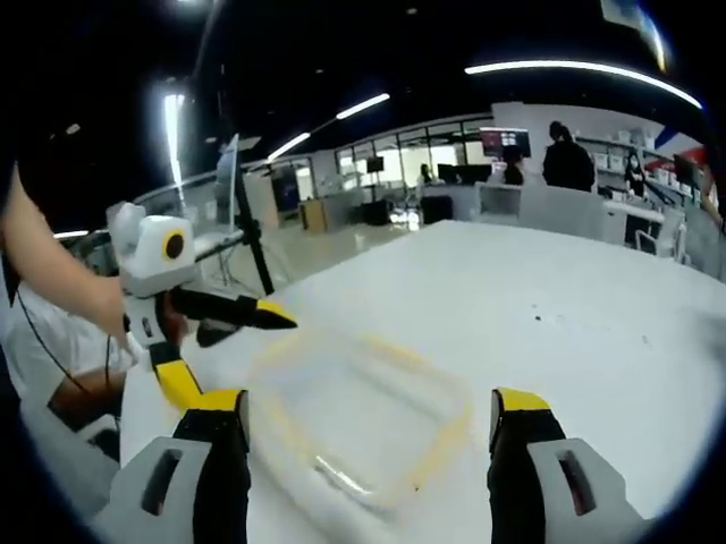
Tell me the distance from the camera to the spot at <359, 394>. Use meters. Answer: 0.241
How far would I have to move to get from the spot at <286, 401> to the spot at <243, 303> in a straight line, in meters? Answer: 0.122
In three-dimensional space, how far apart are the spot at <497, 355> and the spot at <359, 394>, in meters? Answer: 0.173
Hey, which is nearer the camera, the spot at <259, 185> or the spot at <243, 303>? Answer: spot at <243, 303>
I'm checking: the spot at <412, 180> further than 3 m from the camera? (Y/N) Answer: Y
How much distance separates the camera from the spot at <387, 427>, in meters? Answer: 0.197
At what distance from the camera does the spot at <286, 401> appear, in meters? Answer: 0.239
